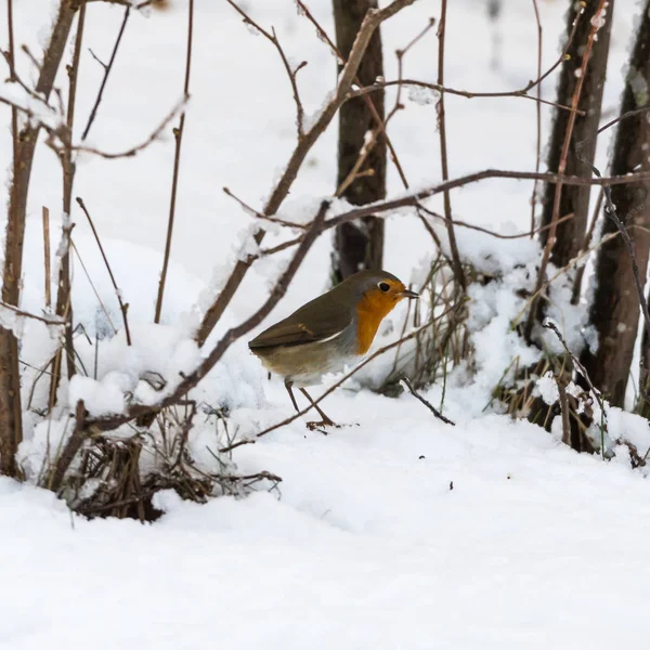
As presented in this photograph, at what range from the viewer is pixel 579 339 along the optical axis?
7.09 m

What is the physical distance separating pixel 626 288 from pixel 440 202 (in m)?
4.47

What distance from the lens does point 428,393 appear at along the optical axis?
6766 millimetres

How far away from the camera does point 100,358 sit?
12.7 feet

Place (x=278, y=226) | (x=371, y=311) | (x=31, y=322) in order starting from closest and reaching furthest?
1. (x=278, y=226)
2. (x=31, y=322)
3. (x=371, y=311)

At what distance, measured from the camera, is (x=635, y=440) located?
5.62m

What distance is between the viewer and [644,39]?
657cm

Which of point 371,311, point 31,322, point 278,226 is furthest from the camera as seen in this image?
point 371,311

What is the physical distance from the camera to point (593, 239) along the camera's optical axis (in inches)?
277

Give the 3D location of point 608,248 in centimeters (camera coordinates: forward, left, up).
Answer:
(688, -102, 28)

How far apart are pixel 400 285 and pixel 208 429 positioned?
232 cm

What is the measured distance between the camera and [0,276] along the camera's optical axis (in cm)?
411

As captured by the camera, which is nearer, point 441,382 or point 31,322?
point 31,322

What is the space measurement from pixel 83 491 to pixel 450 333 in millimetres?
3274

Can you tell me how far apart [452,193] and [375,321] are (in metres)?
4.38

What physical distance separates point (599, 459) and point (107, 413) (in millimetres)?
2200

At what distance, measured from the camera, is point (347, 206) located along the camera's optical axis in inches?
134

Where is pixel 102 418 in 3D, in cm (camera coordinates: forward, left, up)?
(344, 40, -17)

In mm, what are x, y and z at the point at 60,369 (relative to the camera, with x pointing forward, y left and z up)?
(4012, 558, -95)

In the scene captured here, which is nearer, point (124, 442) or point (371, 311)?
point (124, 442)

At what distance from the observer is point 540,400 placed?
277 inches

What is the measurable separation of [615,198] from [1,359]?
3529 millimetres

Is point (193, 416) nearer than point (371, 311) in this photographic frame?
Yes
